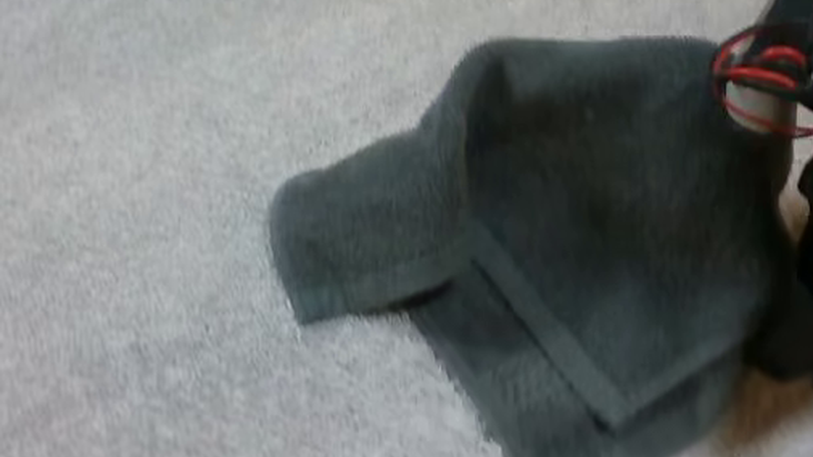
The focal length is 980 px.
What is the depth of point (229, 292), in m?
0.397
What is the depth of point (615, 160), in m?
0.412
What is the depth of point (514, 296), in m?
0.410
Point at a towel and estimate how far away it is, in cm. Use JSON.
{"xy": [573, 229], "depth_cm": 41.7}
